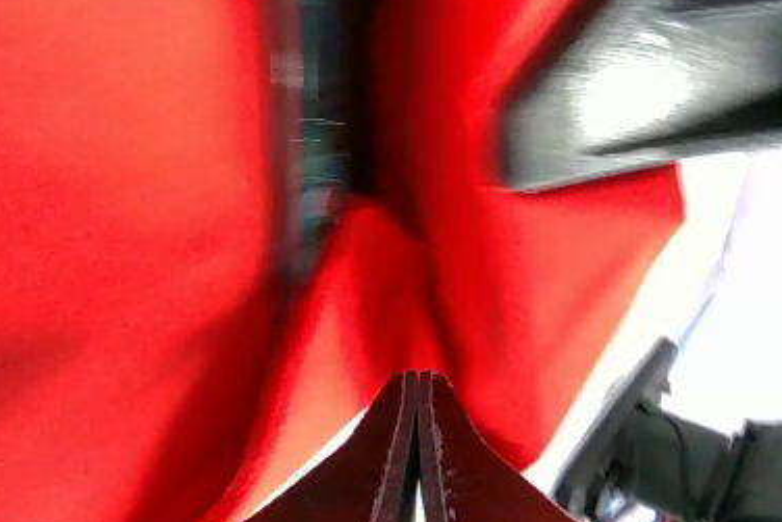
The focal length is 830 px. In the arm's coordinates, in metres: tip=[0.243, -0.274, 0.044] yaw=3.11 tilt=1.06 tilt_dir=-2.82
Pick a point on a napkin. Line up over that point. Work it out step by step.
Napkin: at (5, 98)
Spot straight below the gripper: (295, 348)
Offset right in the image ≈ -0.039 m
Offset up in the image ≈ 0.061 m
Image right, in the arm's axes = (cos(yaw), sin(yaw)) = (cos(3.11), sin(3.11)) = (-1.000, 0.032)
Image up, in the arm's axes = (-sin(yaw), cos(yaw)) = (-0.032, -1.000)
Move = offset right × image right + offset up × image up = -0.039 × (-1.000, 0.032) + 0.061 × (-0.032, -1.000) = (0.037, -0.062) m
Goal = tip + move = (0.243, -0.274) + (0.037, -0.062) = (0.280, -0.336) m
Length of the move = √(0.037² + (-0.062)²) = 0.072 m
Already lined up (within 0.02 m)? 0.072 ≥ 0.02, so no
